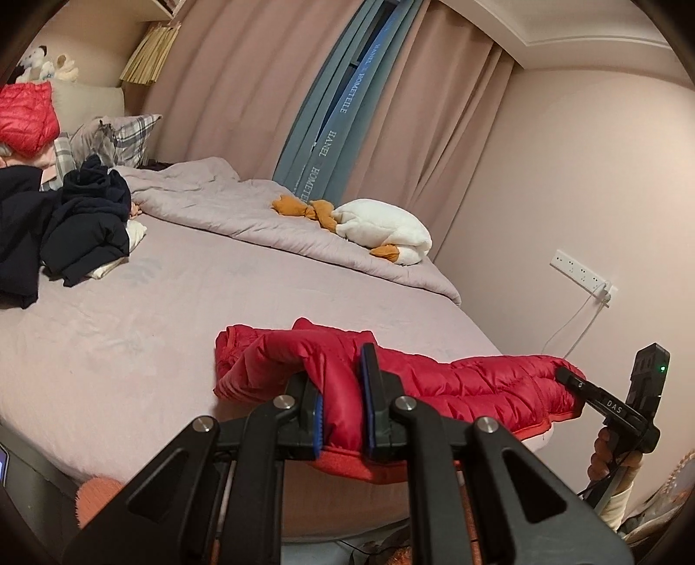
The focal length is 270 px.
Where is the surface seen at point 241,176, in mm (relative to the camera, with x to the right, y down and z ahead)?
(-650, -659, 1440)

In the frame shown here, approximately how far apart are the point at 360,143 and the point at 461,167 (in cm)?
77.6

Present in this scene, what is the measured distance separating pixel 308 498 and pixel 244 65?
183.7 centimetres

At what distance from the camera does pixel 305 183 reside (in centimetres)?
157.4

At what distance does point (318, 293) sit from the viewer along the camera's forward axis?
77.4 cm

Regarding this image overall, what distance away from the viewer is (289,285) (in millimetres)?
745

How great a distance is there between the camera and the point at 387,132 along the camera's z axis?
1462mm

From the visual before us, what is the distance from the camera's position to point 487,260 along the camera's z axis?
1.509 metres

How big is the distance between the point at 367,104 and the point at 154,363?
5.341 feet

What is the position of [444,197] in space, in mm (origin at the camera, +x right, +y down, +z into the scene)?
(694, -629, 1765)

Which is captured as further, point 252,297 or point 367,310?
point 367,310

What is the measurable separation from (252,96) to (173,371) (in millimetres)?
1534

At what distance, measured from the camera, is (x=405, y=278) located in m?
1.119

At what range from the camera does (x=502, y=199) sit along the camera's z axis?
4.764ft

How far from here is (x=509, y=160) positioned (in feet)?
4.607

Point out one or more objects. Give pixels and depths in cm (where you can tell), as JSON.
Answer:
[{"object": "white plush goose", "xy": [382, 226], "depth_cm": 112.3}, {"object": "folded red jacket", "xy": [26, 117]}, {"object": "grey duvet", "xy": [243, 209], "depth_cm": 98.6}, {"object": "socket strip", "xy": [582, 274]}, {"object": "bed", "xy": [130, 330], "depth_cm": 35.3}]

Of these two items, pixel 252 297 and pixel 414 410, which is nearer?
pixel 414 410

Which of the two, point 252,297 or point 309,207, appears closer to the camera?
point 252,297
